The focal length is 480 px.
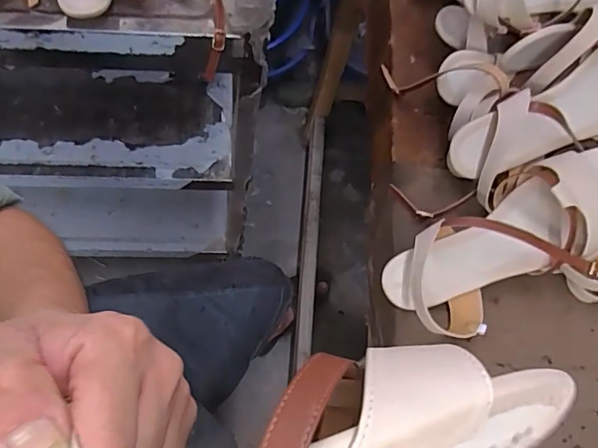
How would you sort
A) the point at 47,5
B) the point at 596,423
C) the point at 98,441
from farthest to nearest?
the point at 47,5 > the point at 596,423 > the point at 98,441

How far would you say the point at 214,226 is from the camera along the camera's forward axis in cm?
105.2

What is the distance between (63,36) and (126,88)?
0.359 m

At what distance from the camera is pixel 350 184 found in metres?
1.390

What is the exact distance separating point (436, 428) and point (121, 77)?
848 millimetres

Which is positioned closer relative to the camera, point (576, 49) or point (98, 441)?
point (98, 441)

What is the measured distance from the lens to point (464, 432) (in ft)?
0.473

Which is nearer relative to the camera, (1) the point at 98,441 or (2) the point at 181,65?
(1) the point at 98,441

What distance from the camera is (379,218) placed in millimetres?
523

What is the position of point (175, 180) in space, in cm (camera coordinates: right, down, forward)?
(-19.9, -6.7, 75.6)

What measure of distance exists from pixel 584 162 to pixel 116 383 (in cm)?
44.9

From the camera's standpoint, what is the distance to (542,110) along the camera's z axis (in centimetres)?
44.7

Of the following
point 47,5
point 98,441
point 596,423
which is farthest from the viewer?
point 47,5

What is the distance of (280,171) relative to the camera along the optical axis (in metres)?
1.339

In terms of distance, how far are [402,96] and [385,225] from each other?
0.152m

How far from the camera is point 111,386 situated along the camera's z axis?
0.143m

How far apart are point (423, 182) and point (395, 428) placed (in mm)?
418

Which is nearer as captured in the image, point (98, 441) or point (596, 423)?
point (98, 441)

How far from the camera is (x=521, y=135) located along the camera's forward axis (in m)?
0.463

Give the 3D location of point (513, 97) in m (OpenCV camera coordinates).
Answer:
(0.181, -0.106, 0.462)

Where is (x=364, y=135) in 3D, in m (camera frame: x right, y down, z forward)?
(0.168, -0.233, 1.382)

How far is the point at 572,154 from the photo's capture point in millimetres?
478

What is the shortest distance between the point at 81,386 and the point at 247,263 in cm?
55.8
